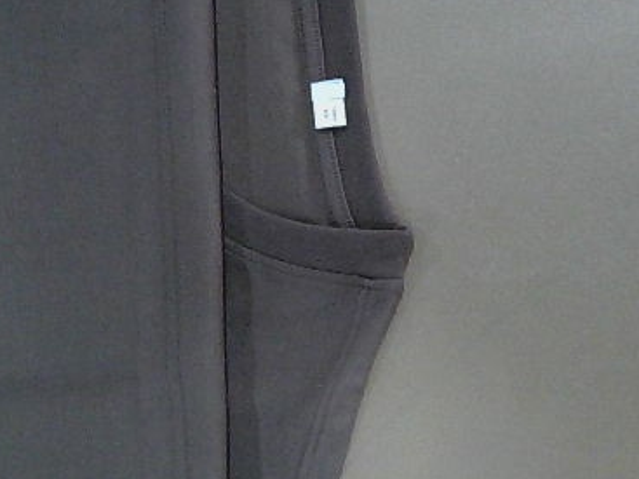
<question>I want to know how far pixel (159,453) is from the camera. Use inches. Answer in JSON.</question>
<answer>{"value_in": 12.7}</answer>
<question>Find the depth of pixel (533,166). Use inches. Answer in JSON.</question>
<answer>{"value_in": 11.3}</answer>
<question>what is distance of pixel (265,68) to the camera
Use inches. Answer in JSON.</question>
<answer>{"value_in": 12.6}</answer>
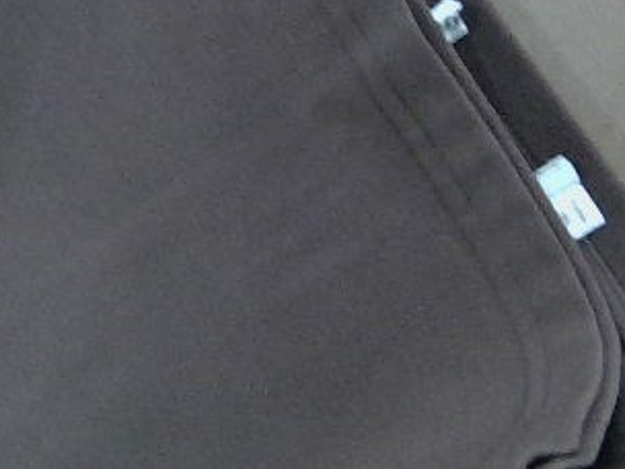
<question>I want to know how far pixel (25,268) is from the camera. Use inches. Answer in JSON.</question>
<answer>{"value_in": 11.0}</answer>
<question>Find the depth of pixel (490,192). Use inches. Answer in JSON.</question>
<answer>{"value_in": 9.7}</answer>
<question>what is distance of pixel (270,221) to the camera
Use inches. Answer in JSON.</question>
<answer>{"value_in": 10.3}</answer>
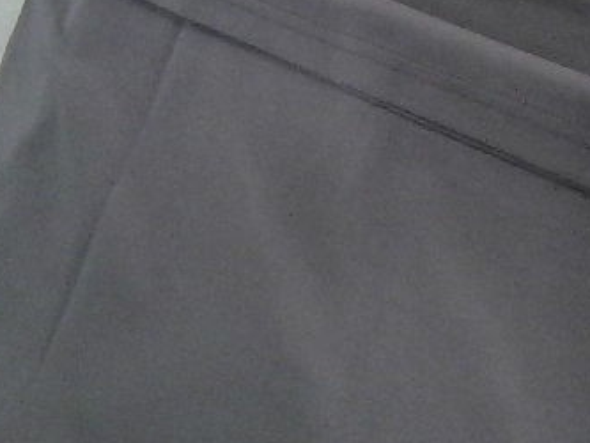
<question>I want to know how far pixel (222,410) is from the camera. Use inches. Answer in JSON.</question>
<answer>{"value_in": 14.2}</answer>
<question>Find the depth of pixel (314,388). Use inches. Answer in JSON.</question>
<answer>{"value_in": 13.5}</answer>
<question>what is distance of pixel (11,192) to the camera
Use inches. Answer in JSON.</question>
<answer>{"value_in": 16.5}</answer>
